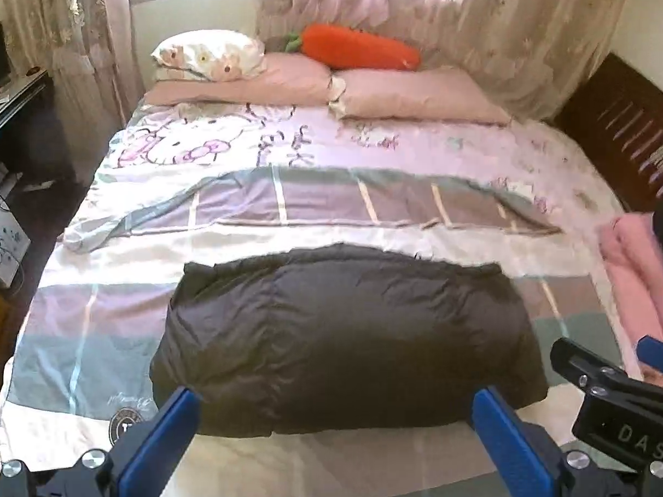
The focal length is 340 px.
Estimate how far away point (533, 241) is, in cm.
79.0
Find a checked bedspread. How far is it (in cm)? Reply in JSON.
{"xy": [78, 377], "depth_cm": 48.0}
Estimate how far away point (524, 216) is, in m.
0.834
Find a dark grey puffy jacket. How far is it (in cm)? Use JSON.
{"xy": [346, 340], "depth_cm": 43.7}
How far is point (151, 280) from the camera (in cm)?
59.9
